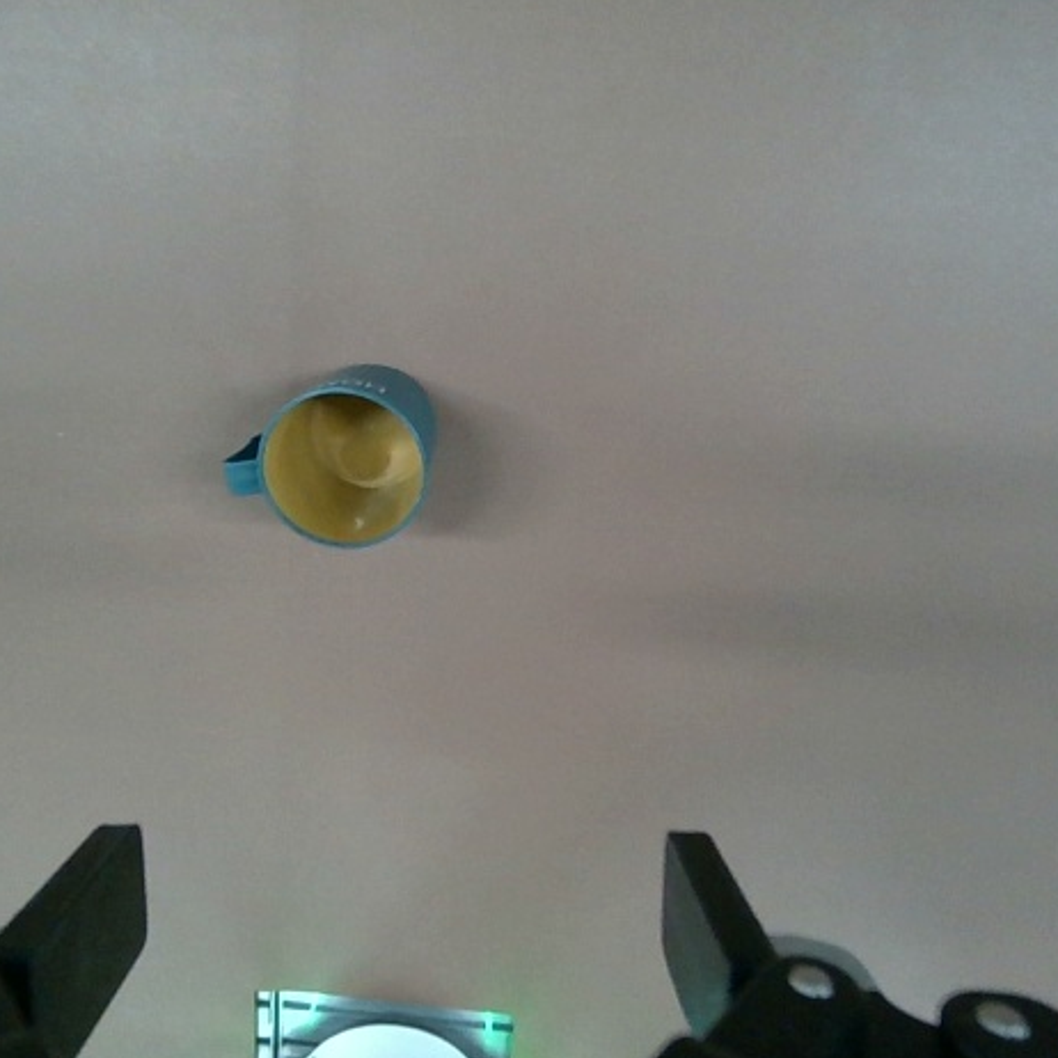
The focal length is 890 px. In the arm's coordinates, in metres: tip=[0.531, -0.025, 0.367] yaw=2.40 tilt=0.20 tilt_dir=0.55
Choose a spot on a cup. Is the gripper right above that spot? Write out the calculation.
Cup: at (342, 459)
Going straight down, the gripper lands at: (479, 436)
Offset right in the image ≈ -0.081 m
Offset up in the image ≈ -0.013 m
Image right, in the arm's axes = (cos(yaw), sin(yaw)) = (cos(2.40), sin(2.40)) = (-0.737, 0.675)
Image up, in the arm's axes = (-sin(yaw), cos(yaw)) = (-0.675, -0.737)
Move = offset right · image right + offset up · image up = -0.081 · (-0.737, 0.675) + (-0.013) · (-0.675, -0.737) = (0.068, -0.045) m
New position = tip + move = (0.531, -0.025) + (0.068, -0.045) = (0.599, -0.070) m
Distance to move = √(0.068² + (-0.045)²) = 0.082 m
Lined up (within 0.02 m)? 0.082 ≥ 0.02, so no
